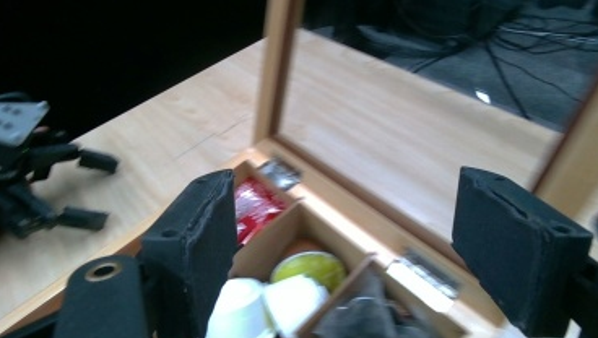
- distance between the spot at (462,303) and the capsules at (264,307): 11.9 centimeters
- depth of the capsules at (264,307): 22.5 centimeters
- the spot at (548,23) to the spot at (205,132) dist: 189.6 centimeters
